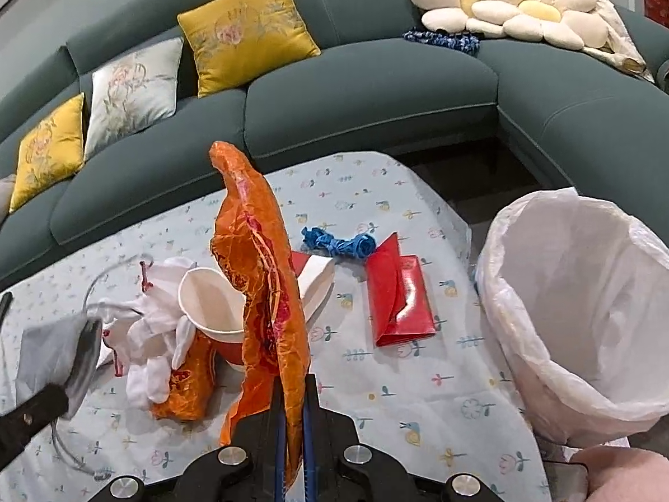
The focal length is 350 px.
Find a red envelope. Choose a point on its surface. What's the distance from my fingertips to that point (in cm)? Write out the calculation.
Where the fingertips would meet: pixel (298, 398), depth ≈ 12.9 cm
Red envelope: pixel (397, 291), depth ≈ 26.9 cm
Ahead = object depth − fingertip depth = 26.9 − 12.9 = 14.0 cm
Right of the fingertips ≈ 8.0 cm
Down from the fingertips ≈ -4.6 cm
Distance = √(ahead² + right² + down²) = √(14.0² + 8.0² + (-4.6)²) = 16.8 cm
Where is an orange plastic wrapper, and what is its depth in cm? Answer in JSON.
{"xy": [191, 384], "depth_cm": 29.6}
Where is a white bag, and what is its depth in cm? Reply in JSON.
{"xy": [589, 306], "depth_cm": 33.7}
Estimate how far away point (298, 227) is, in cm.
40.4
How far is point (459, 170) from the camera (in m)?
1.015
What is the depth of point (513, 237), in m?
0.297
